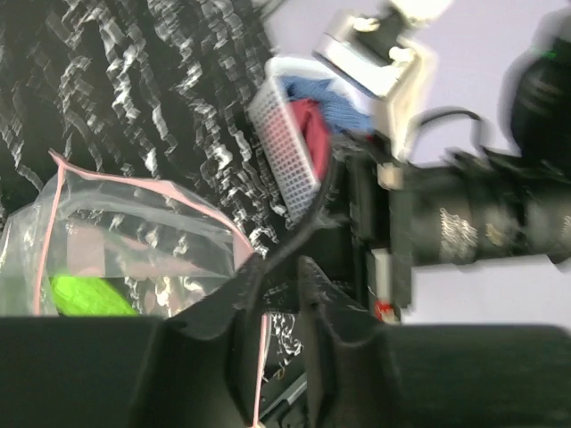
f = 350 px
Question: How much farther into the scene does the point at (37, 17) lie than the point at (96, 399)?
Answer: The additional distance from the camera to the point at (37, 17), beyond the point at (96, 399), is 39.8 cm.

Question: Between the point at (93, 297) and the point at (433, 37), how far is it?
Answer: The straight-line distance between the point at (433, 37) and the point at (93, 297) is 68.0 cm.

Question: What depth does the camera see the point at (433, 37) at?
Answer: The scene depth at the point at (433, 37) is 63.0 cm.

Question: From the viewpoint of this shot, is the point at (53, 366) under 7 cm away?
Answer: yep

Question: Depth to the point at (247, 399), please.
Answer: The point at (247, 399) lies at roughly 8.9 cm from the camera.

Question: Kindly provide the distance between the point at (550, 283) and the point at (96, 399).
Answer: As the crow flies, the point at (550, 283) to the point at (96, 399) is 76.1 cm.

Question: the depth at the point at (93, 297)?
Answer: The point at (93, 297) is at a depth of 35.2 cm.

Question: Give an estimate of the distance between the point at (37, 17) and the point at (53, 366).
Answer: From the point at (37, 17) to the point at (53, 366) it is 55.5 cm.

